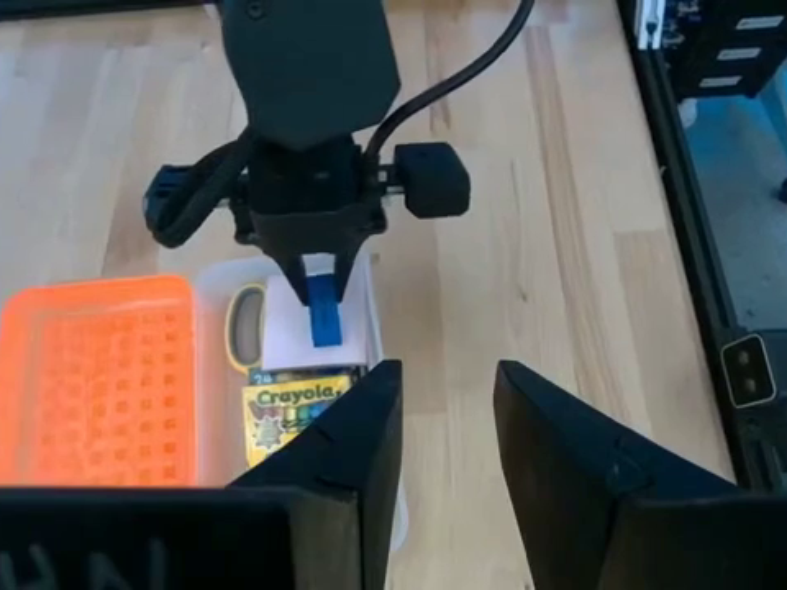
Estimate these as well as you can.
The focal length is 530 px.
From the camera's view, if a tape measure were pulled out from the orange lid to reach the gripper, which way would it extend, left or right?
right
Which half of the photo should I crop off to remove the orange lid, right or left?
left
